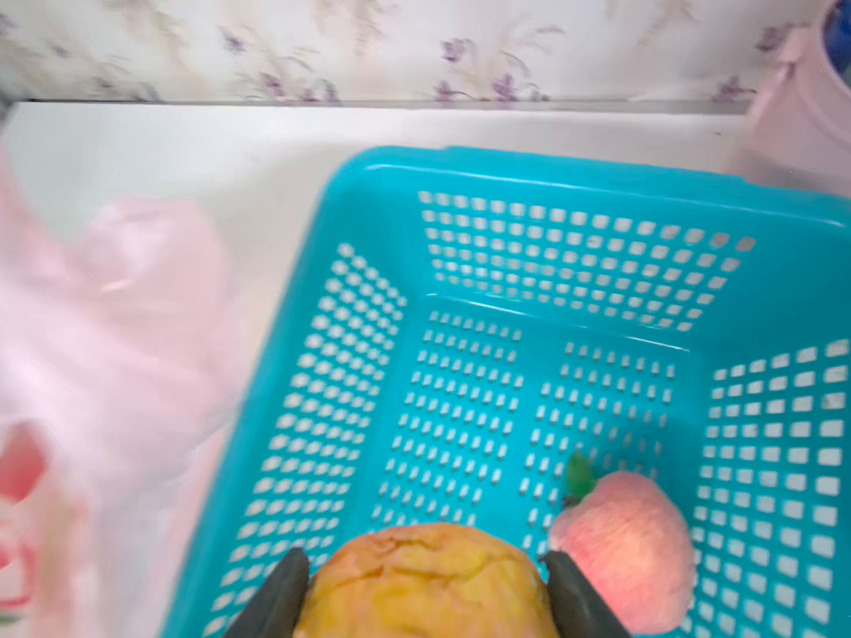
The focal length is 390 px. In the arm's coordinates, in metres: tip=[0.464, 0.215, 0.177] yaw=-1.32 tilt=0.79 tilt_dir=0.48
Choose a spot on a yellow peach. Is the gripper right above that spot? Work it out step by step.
Yellow peach: pixel (430, 608)
Going straight down, the gripper lands at: (427, 574)
Error right in the image ≈ 0.006 m
Error up in the image ≈ -0.001 m
Image right, in the arm's axes = (cos(yaw), sin(yaw)) = (cos(-1.32), sin(-1.32)) = (0.248, -0.969)
Image up, in the arm's axes = (-sin(yaw), cos(yaw)) = (0.969, 0.248)
Move = error right * image right + error up * image up = 0.006 * (0.248, -0.969) + (-0.001) * (0.969, 0.248) = (0.001, -0.006) m
Goal = tip + move = (0.464, 0.215) + (0.001, -0.006) = (0.465, 0.209) m
Length of the move = sqrt(0.001^2 + (-0.006)^2) = 0.006 m
Lined up (within 0.02 m)? 0.006 < 0.02, so yes
